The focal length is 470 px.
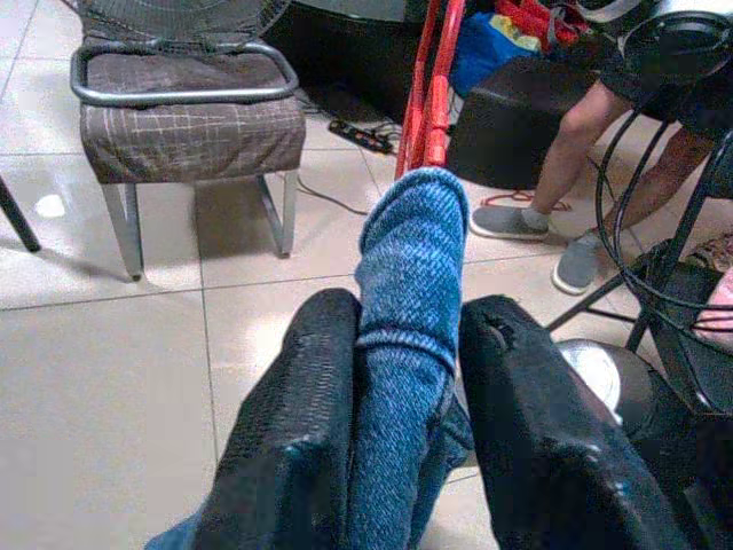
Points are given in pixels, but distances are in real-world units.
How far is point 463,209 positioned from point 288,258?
1.11 meters

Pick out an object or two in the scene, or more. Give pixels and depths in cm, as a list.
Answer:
- blue denim [407, 334]: 7.7 cm
- chair [182, 103]: 86.8 cm

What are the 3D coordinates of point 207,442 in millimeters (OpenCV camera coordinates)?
(-300, 313, 857)

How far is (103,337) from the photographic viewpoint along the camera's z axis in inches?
37.31

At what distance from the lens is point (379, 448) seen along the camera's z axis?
7.3 centimetres

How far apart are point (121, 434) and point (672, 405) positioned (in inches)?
34.10

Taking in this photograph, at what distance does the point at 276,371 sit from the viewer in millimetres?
72

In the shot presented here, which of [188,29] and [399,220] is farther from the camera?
[188,29]

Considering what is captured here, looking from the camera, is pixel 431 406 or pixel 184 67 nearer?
pixel 431 406

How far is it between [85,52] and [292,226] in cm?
54.2

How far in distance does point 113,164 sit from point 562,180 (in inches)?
41.90

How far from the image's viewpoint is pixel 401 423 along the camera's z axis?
74 millimetres

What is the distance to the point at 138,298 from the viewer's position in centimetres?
101.8

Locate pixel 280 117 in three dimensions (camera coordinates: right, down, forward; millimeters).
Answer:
(-176, -310, 910)

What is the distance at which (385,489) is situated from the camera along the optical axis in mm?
72

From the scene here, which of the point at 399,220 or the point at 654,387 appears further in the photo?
the point at 654,387

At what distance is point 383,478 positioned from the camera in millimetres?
72

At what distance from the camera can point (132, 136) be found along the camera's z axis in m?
0.82
